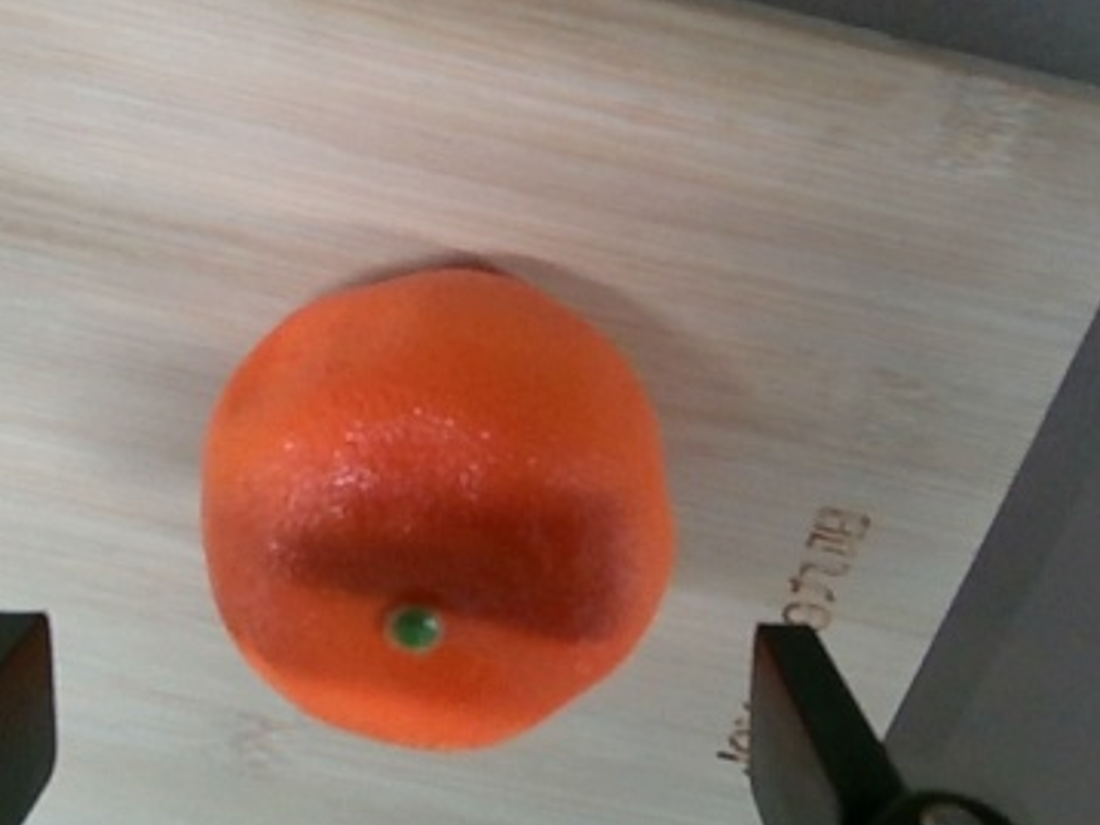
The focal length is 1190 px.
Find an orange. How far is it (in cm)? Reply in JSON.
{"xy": [439, 507], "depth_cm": 16.3}
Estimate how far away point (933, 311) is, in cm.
20.3
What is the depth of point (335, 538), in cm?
16.5
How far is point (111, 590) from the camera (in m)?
0.240
